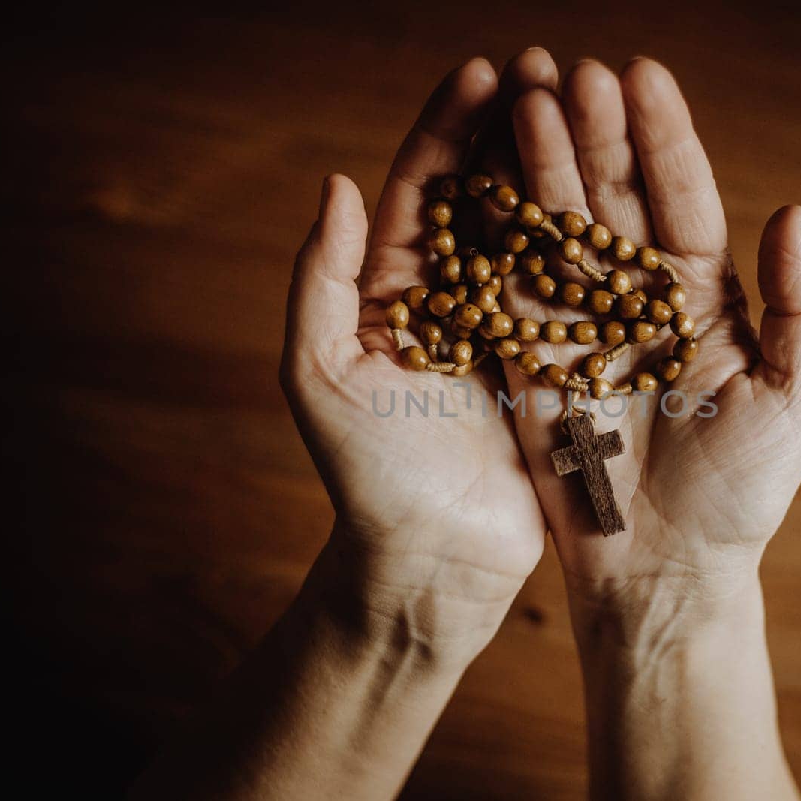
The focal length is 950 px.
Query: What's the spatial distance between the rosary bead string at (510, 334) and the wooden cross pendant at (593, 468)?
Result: That's roughly 4.9 centimetres.
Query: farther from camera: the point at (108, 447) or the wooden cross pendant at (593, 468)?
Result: Looks like the point at (108, 447).
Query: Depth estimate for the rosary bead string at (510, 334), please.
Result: The rosary bead string at (510, 334) sits about 29.9 centimetres away.
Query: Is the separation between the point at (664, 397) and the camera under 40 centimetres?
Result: Yep.
